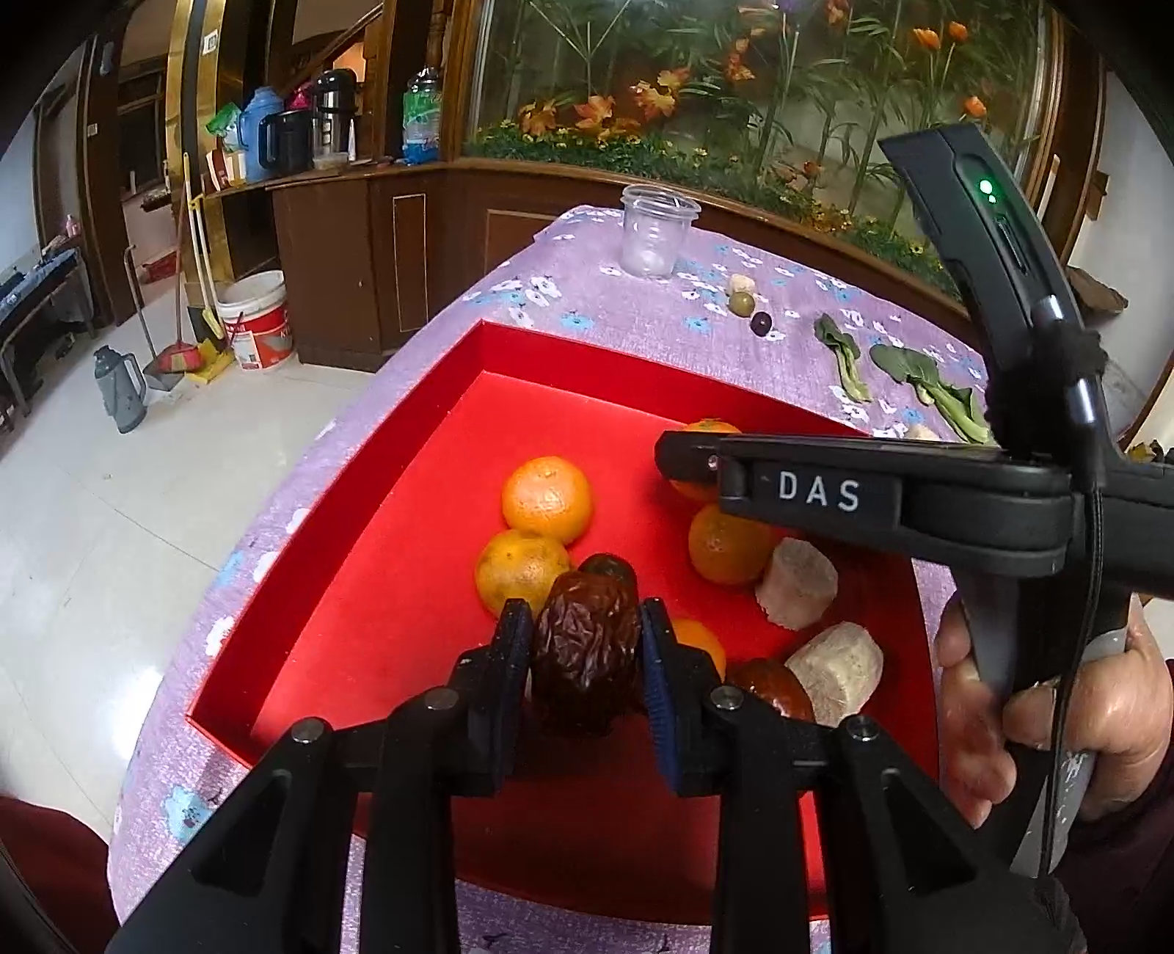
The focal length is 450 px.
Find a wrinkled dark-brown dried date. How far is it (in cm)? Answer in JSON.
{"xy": [584, 646], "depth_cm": 10.3}
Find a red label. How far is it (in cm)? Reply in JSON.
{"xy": [257, 326], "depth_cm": 124.9}
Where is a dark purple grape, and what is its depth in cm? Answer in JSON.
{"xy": [761, 323], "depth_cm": 35.0}
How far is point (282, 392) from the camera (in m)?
1.326
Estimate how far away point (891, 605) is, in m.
0.161
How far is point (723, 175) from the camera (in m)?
1.011
